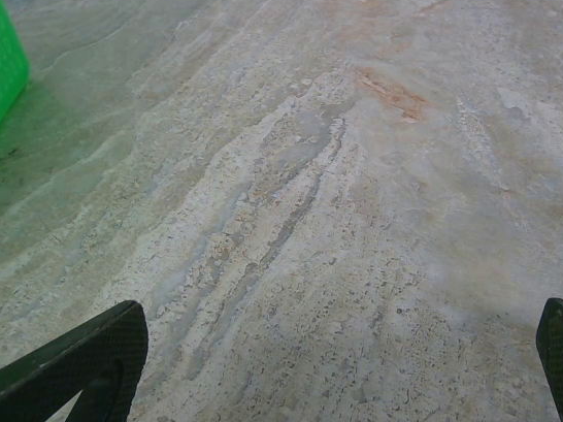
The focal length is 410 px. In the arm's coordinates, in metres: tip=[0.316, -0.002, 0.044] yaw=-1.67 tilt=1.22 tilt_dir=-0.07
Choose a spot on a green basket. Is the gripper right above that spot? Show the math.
Green basket: at (13, 65)
Going straight down, the gripper lands at: (349, 375)
Offset right in the image ≈ -0.191 m
Offset up in the image ≈ 0.166 m
Image right, in the arm's axes = (cos(yaw), sin(yaw)) = (cos(-1.67), sin(-1.67)) = (-0.099, -0.995)
Image up, in the arm's axes = (-sin(yaw), cos(yaw)) = (0.995, -0.099)
Move = offset right × image right + offset up × image up = -0.191 × (-0.099, -0.995) + 0.166 × (0.995, -0.099) = (0.184, 0.174) m
Goal = tip + move = (0.316, -0.002) + (0.184, 0.174) = (0.500, 0.172) m
Length of the move = √(0.184² + 0.174²) = 0.253 m
Lined up (within 0.02 m)? 0.253 ≥ 0.02, so no
